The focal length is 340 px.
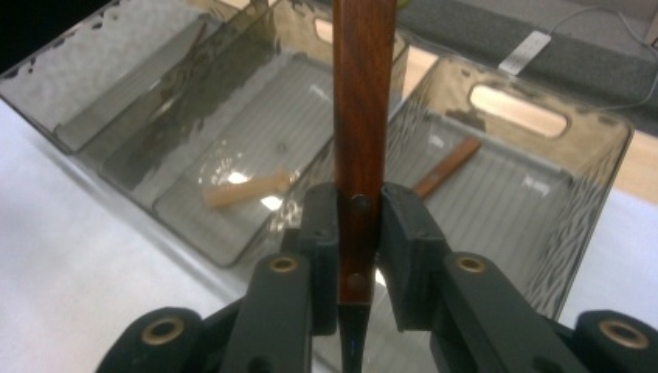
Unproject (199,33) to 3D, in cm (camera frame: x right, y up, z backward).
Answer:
(-17.8, 21.2, -46.3)

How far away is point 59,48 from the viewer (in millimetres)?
366

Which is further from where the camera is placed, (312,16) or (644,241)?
(312,16)

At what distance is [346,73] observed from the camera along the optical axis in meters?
0.08

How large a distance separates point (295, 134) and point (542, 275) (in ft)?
0.84

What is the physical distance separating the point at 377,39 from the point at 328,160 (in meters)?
0.20

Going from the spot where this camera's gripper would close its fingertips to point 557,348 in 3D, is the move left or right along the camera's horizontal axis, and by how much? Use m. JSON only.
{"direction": "right", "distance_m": 0.023}

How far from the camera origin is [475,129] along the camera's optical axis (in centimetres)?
34.1

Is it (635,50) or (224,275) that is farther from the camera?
(635,50)

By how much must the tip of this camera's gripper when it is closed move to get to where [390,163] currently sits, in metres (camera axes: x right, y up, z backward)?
(0.050, 0.028, -0.212)

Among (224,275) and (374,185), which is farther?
(224,275)

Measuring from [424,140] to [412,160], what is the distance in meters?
0.03

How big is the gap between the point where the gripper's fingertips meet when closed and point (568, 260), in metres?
0.19

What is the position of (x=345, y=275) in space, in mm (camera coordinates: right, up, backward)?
(5, -25, -94)

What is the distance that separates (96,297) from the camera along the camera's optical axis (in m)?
0.30

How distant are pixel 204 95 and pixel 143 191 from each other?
110mm

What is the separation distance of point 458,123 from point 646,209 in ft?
0.57

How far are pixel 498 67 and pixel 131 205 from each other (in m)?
1.31

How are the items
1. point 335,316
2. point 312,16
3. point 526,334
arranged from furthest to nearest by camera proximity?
point 312,16 → point 335,316 → point 526,334

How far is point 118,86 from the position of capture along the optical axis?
1.409 feet

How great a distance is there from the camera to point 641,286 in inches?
10.44

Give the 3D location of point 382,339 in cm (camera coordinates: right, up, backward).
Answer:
(4.2, -11.9, -26.2)

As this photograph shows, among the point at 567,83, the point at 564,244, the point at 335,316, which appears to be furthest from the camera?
the point at 567,83

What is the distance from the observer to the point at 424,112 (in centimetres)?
34.5

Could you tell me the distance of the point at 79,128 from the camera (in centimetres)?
39.9

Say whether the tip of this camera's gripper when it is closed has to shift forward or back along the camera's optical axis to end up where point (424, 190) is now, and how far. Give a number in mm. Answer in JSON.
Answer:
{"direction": "forward", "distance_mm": 200}

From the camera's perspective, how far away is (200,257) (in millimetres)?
311
